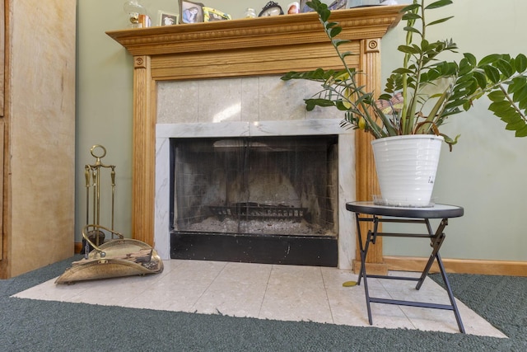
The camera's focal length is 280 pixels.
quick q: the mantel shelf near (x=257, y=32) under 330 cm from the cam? Yes
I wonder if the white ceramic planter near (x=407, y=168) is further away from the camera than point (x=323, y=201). No
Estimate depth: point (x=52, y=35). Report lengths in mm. Approximately 1619 mm
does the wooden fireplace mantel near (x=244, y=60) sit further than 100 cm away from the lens Yes
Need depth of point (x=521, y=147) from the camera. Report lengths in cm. Approximately 147.6 cm
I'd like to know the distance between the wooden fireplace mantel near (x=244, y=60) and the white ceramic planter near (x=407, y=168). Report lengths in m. Approximately 1.053 m
